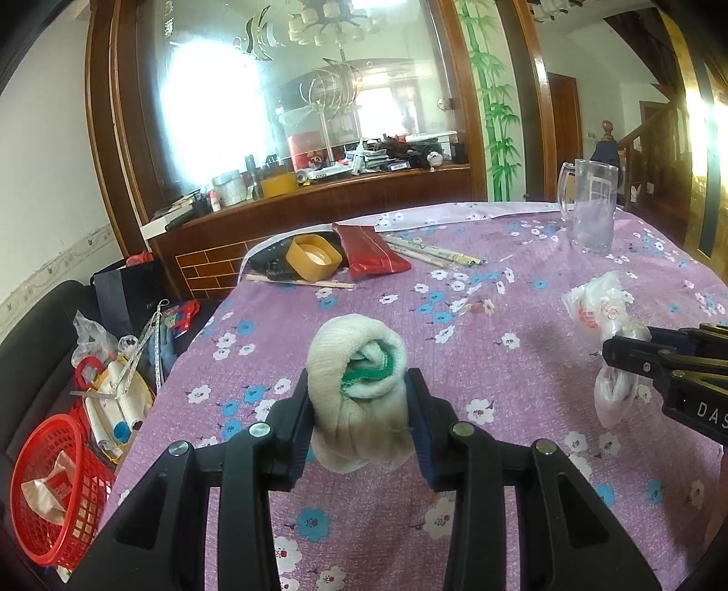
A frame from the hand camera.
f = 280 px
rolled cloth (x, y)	(356, 391)
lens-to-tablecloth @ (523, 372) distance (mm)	196
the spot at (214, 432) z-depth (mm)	195
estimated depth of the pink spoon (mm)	not found
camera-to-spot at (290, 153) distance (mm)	809
